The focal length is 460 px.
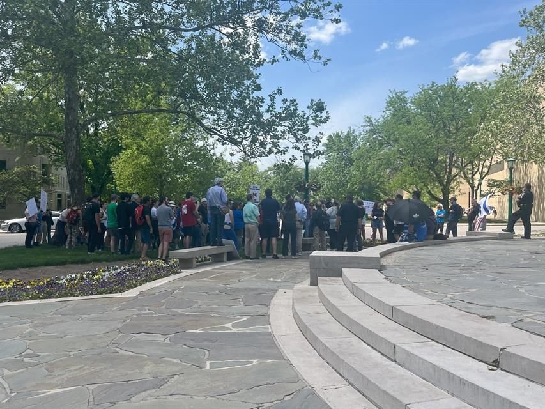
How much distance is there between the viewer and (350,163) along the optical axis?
75.9 metres

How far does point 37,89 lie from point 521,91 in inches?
906

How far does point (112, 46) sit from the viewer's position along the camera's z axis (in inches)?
569

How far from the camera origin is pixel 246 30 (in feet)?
54.5

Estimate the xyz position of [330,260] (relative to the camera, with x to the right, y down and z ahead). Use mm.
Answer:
(942, 917, 7656)

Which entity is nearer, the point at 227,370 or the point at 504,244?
the point at 227,370

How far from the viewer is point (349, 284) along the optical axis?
6487 millimetres

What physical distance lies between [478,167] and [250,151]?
3323cm

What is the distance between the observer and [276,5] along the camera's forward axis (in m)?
16.2

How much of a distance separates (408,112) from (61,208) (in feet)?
149

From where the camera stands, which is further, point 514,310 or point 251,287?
point 251,287

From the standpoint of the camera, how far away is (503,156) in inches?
1181

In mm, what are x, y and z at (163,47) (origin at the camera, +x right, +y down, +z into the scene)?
(-3707, -5351, 15770)

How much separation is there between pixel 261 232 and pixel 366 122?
127 ft

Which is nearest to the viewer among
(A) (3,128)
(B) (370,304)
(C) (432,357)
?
(C) (432,357)

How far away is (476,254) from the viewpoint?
10.7m

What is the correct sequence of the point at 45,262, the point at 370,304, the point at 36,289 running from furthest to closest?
the point at 45,262 > the point at 36,289 > the point at 370,304

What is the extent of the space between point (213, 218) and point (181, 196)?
1135 inches

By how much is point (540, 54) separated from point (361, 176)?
34.6m

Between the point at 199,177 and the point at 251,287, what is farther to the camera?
the point at 199,177

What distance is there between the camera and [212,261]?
12.1 m

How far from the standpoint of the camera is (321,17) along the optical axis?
16455 millimetres

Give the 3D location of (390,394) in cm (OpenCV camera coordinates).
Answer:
(85, 136, 336)
